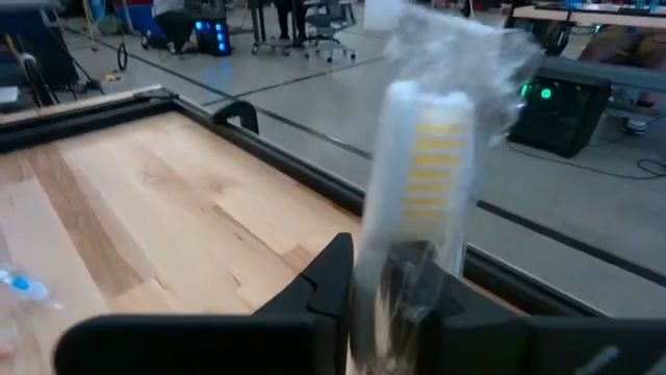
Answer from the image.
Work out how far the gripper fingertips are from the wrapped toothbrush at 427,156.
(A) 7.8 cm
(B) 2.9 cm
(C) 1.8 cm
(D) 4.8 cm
(D)
